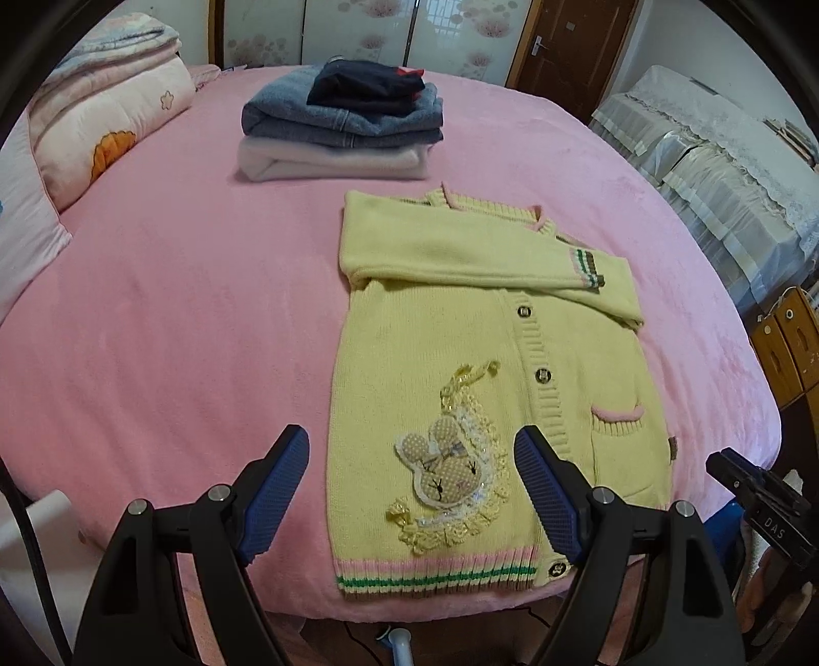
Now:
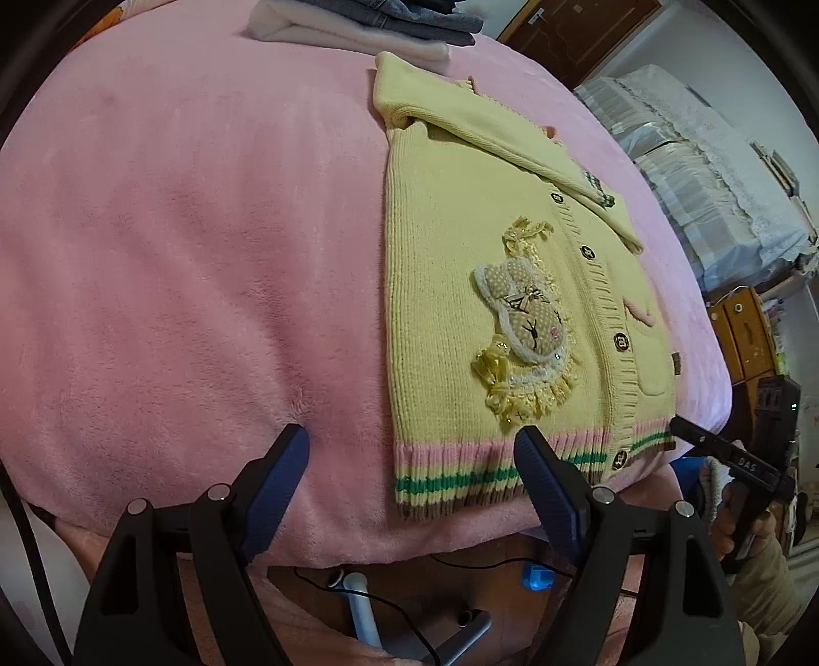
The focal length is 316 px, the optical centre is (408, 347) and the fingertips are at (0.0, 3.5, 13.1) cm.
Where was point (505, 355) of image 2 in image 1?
[404, 512]
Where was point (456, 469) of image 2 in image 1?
[376, 576]
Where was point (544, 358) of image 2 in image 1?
[453, 504]
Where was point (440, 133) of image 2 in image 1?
[397, 283]
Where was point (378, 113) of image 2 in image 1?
[342, 274]
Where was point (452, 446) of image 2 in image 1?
[371, 563]
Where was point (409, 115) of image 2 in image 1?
[364, 276]
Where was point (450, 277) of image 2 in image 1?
[376, 450]
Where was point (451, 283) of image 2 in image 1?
[376, 455]
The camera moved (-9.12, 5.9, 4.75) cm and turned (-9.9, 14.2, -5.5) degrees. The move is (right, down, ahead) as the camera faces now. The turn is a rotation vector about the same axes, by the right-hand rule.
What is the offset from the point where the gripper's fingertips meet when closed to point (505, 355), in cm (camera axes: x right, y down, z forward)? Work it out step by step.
Match in image 1: (404, 512)
Lens distortion: noticeable, but triangulation still works here
With the camera's turn undone = (404, 512) rotated by (9.9, -14.2, 5.5) degrees = (314, 448)
Disparity in x = 314 - 505 = -191 px
Pixels from centre = 314 - 408 = -94 px
Depth = (focal length * move right - pixels from centre * move ahead) / disparity = (316 * (-9.12) - (-94) * 4.75) / (-191) = (-2881.92 - (-446.5)) / (-191) = -2435.42 / (-191) = 12.8 cm
Right of the camera = (x - centre x) * depth / focal length = (505 - 408) * 12.8 / 316 = 3.9 cm
Down from the camera = (y - centre y) * depth / focal length = (355 - 347) * 12.8 / 316 = 0.3 cm
From the fingertips = (right, down, depth) - fingertips = (3.9, 0.3, 12.8) - (0.0, 3.5, 13.1) = (3.9, -3.2, -0.3) cm
Between the fingers? no
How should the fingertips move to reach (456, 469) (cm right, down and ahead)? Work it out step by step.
Match in image 1: (376, 576)
Lens distortion: too large to triangulate
Estimated depth: about 11.8 cm
Right of the camera: about 1.9 cm
Down from the camera: about 4.8 cm
From the fingertips = (right, down, depth) - fingertips = (1.9, 4.8, 11.8) - (0.0, 3.5, 13.1) = (1.9, 1.3, -1.3) cm
Between the fingers? yes
